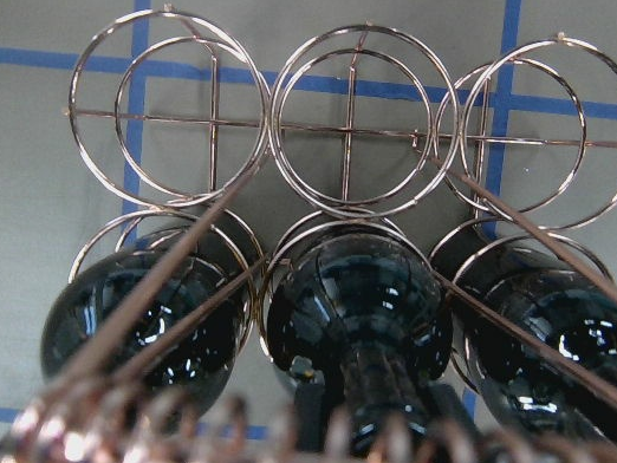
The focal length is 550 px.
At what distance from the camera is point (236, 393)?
0.370 m

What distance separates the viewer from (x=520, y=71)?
35.0cm

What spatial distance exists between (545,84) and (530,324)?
0.212 meters

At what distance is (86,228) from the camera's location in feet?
1.216

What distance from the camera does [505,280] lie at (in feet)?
0.757

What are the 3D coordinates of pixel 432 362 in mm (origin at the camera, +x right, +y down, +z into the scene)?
(43, 46, 191)

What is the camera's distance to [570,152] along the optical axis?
35.6 cm

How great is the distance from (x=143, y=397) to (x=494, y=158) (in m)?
0.272

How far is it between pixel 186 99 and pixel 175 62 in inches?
0.97

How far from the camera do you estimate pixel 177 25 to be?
13.75 inches

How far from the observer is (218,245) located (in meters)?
0.308

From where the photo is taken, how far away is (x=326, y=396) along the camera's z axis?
150 mm

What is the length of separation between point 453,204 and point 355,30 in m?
0.131

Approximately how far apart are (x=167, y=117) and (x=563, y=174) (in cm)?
26.5

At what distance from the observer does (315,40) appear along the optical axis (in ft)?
1.142

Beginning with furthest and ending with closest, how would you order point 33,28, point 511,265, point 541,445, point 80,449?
1. point 33,28
2. point 511,265
3. point 541,445
4. point 80,449

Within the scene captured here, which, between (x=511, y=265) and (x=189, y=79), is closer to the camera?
(x=511, y=265)

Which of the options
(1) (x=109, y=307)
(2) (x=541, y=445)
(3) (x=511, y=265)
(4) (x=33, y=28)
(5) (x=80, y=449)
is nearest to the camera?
(5) (x=80, y=449)

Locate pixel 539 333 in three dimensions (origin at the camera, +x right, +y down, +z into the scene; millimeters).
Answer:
(85, 38, 199)

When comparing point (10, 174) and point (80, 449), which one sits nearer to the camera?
point (80, 449)

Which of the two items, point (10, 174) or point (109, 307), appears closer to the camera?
point (109, 307)

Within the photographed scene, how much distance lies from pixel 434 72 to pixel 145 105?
0.619 ft

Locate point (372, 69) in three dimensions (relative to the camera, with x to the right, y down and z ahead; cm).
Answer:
(4.2, -10.6, 35.0)
